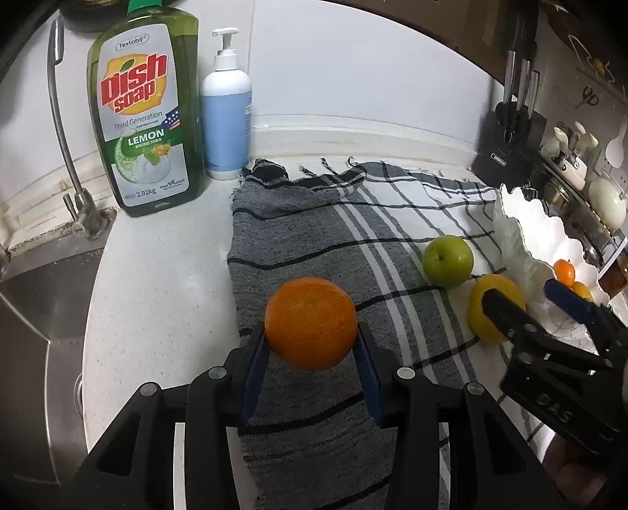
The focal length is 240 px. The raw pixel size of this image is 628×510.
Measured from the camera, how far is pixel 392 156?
0.39 meters

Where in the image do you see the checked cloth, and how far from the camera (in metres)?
[314,235], 0.224 metres

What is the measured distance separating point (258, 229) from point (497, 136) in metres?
0.54

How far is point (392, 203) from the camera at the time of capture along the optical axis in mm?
282

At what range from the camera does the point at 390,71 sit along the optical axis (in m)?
0.27

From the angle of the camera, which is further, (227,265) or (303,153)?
(303,153)

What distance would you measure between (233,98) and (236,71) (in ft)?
0.11

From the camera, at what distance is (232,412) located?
61 mm

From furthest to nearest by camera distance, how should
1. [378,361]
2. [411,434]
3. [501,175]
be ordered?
[501,175]
[378,361]
[411,434]

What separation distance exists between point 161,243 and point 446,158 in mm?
531

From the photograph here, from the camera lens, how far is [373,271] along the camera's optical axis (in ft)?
0.68

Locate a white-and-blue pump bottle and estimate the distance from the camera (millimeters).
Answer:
[226,114], 206 millimeters

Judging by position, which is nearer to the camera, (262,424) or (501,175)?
(262,424)

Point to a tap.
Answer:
(61, 136)

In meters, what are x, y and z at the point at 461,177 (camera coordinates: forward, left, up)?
(0.404, -0.310, 0.183)

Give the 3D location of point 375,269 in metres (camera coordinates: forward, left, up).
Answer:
(0.208, -0.057, -0.002)

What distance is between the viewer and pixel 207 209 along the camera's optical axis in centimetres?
23.6

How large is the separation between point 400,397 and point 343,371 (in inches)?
3.27

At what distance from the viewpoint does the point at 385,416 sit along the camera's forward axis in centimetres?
6.1

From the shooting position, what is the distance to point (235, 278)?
175mm

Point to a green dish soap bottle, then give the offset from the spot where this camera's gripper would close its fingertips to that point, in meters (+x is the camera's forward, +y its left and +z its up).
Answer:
[143,118], offset (0.012, 0.145, 0.164)
